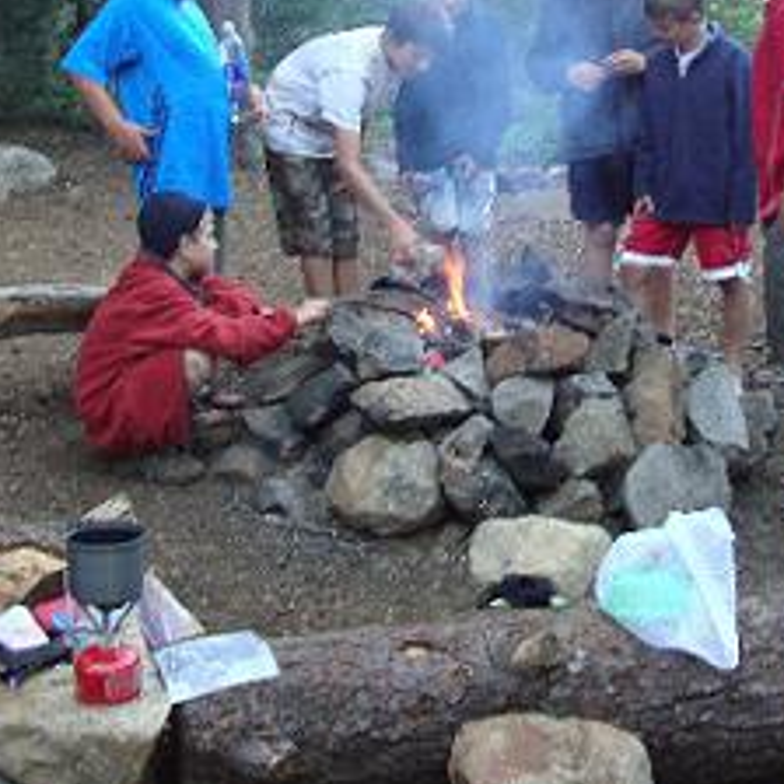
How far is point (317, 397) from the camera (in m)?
4.555
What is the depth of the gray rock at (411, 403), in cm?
439.5
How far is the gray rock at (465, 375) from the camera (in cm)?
458.6
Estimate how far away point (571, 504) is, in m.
4.195
